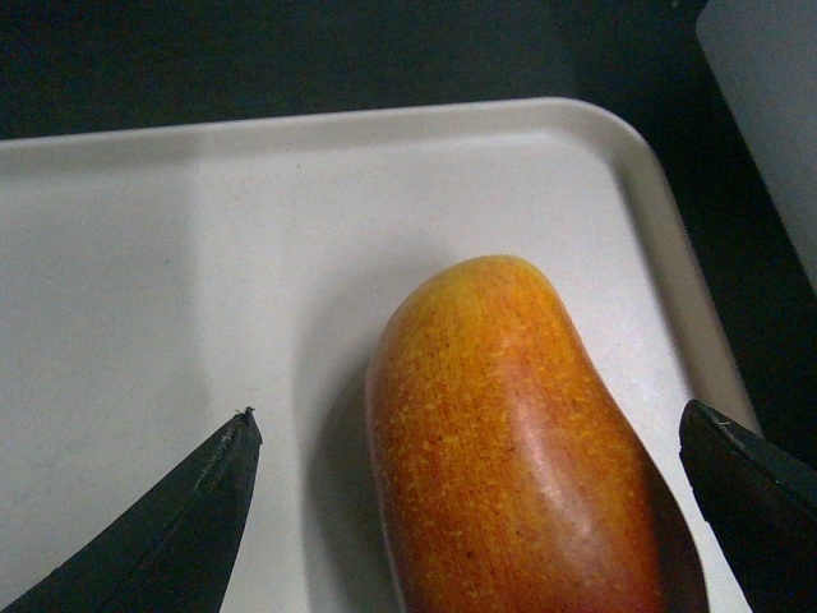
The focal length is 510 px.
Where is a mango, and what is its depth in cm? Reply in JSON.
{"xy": [517, 447], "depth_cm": 8.9}
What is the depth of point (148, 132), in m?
0.161
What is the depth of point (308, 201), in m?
0.167
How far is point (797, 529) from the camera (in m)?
0.072
